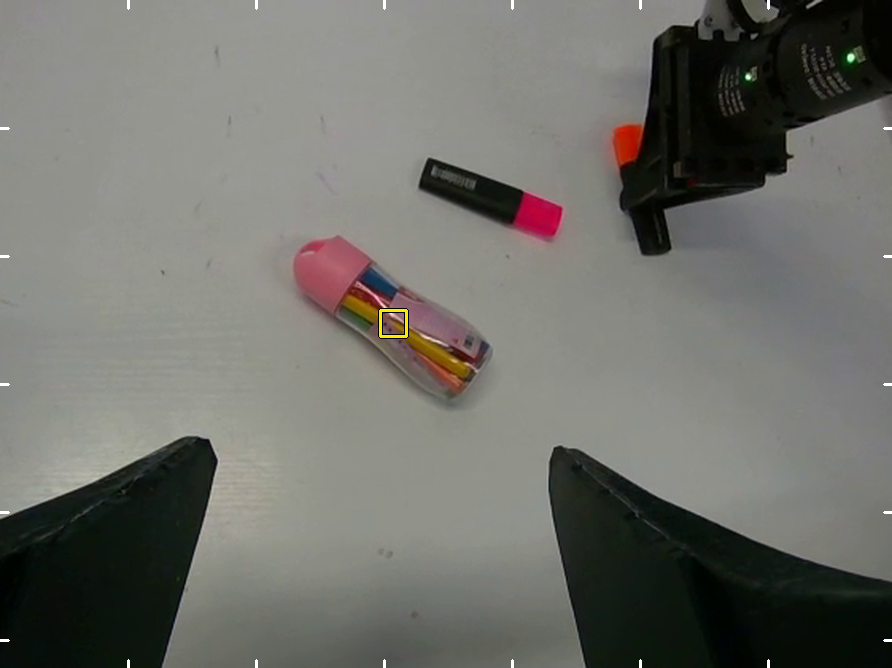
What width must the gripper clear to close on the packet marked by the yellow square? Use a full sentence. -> The width of the packet marked by the yellow square is 40 mm.
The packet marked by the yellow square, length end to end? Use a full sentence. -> The length of the packet marked by the yellow square is about 131 mm.
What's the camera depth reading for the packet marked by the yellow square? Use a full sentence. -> The packet marked by the yellow square has a depth from the camera of 372 mm.
